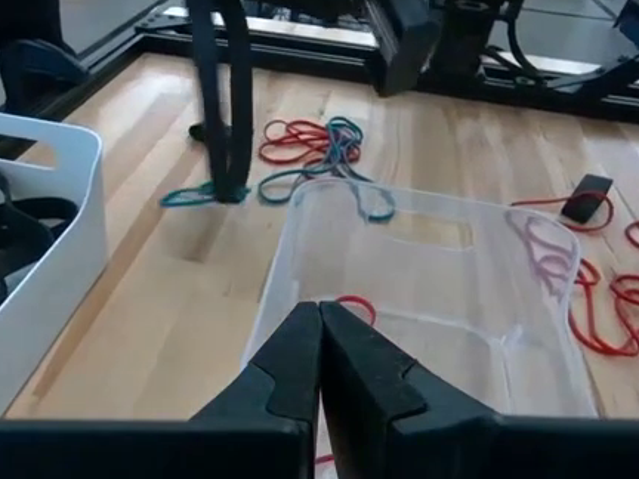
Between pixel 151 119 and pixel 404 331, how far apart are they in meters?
0.31

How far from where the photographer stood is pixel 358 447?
0.240ft

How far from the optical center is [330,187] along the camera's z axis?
0.39 metres

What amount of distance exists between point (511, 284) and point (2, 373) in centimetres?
29.6

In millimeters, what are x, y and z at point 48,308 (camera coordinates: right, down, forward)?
(-136, 35, 229)

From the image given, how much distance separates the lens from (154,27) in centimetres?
57.0

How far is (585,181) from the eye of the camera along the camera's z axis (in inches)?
15.89

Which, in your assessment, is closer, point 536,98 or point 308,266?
point 308,266

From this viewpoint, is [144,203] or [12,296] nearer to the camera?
[12,296]

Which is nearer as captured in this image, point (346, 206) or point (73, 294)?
point (73, 294)

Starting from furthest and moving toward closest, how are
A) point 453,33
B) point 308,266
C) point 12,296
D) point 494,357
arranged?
1. point 453,33
2. point 308,266
3. point 494,357
4. point 12,296

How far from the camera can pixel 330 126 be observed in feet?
1.50

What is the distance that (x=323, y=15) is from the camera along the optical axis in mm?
267

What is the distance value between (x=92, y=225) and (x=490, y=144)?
0.37 meters

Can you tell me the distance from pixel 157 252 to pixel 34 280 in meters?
0.10

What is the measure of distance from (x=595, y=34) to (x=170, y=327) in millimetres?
3416

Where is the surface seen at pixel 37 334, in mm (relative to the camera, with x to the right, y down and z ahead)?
(-140, 47, 225)

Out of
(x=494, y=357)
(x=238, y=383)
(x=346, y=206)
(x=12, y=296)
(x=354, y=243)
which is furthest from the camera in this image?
(x=346, y=206)

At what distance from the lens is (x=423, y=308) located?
29.9 cm

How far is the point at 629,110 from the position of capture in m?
0.54

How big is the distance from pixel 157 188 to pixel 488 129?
333 mm

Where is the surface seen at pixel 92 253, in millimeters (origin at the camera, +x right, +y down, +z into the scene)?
(-132, 8, 267)

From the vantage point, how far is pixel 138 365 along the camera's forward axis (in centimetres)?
24.2
